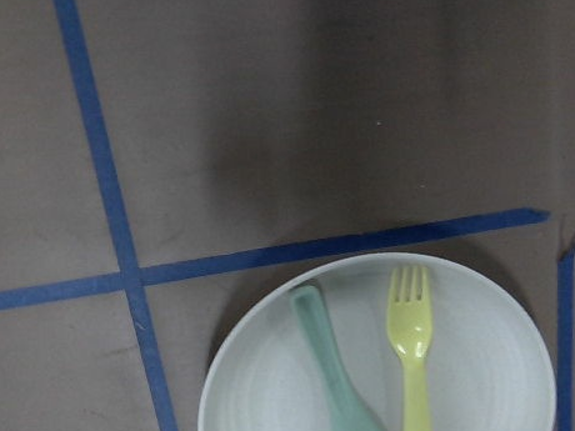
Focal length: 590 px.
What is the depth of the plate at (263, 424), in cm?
33.5
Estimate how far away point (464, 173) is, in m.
0.317
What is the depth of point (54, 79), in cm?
28.2
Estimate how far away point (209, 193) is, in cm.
30.6
